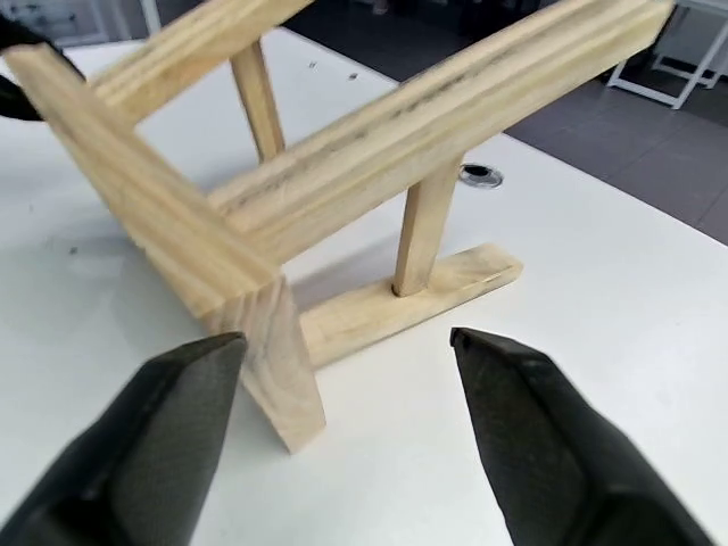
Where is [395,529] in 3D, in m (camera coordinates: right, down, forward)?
(0.016, 0.108, 0.161)

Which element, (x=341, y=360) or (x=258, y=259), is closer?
(x=258, y=259)

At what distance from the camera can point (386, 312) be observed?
23.8 centimetres

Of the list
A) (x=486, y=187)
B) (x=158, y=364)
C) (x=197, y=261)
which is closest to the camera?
(x=158, y=364)

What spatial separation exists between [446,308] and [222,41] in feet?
0.78

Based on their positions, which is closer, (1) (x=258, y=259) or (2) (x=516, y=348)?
(2) (x=516, y=348)

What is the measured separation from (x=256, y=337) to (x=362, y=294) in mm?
138

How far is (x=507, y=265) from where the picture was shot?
27.3cm

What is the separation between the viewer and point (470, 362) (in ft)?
0.31

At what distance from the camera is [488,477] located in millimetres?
82

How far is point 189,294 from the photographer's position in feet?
0.34

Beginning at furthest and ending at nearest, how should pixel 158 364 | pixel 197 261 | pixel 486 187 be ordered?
pixel 486 187 → pixel 197 261 → pixel 158 364

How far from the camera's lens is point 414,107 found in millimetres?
141

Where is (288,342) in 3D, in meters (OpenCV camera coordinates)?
(-0.027, 0.017, 0.129)

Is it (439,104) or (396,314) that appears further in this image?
(396,314)

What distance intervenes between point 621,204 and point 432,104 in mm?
325

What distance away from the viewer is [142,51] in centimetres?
22.7

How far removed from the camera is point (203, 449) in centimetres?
7.5

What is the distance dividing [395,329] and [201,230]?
14.8cm

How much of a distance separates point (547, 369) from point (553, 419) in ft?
0.04

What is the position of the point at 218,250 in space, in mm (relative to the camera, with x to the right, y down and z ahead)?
(-46, -15, 112)

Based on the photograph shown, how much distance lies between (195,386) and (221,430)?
20 millimetres

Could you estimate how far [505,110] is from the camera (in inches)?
5.86
